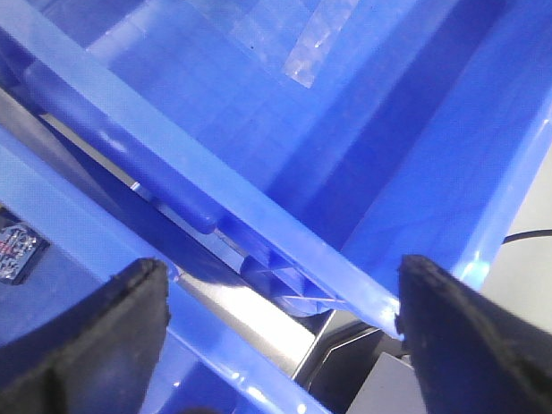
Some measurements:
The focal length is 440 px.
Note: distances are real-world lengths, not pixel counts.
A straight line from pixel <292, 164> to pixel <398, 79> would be 14.4 cm long.
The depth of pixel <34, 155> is 17.8 cm.
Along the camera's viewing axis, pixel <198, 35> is 37.2 cm out.
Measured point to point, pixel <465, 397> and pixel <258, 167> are 29.0 cm apart.
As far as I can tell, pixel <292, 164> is 37.2 cm from the camera.
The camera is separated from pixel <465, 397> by 8.7 cm.
